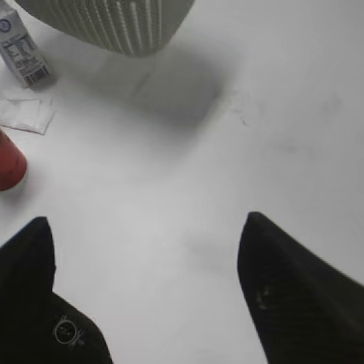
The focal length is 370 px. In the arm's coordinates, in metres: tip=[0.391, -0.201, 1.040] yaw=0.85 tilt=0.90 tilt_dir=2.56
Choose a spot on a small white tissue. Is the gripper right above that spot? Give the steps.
Small white tissue: at (27, 112)
Spot straight below the gripper: (192, 315)
Error right in the picture ≈ -0.186 m
Error up in the picture ≈ 0.239 m
Picture right, in the arm's axes = (cos(yaw), sin(yaw)) = (cos(0.85), sin(0.85)) = (0.660, 0.751)
Picture up, in the arm's axes = (-sin(yaw), cos(yaw)) = (-0.751, 0.660)
Move = error right * picture right + error up * picture up = -0.186 * (0.660, 0.751) + 0.239 * (-0.751, 0.660) = (-0.302, 0.018) m
New position = tip + move = (0.391, -0.201) + (-0.302, 0.018) = (0.089, -0.183) m
Distance to move = sqrt((-0.302)^2 + 0.018^2) = 0.303 m
Lined up (within 0.02 m)? 0.303 >= 0.02, so no
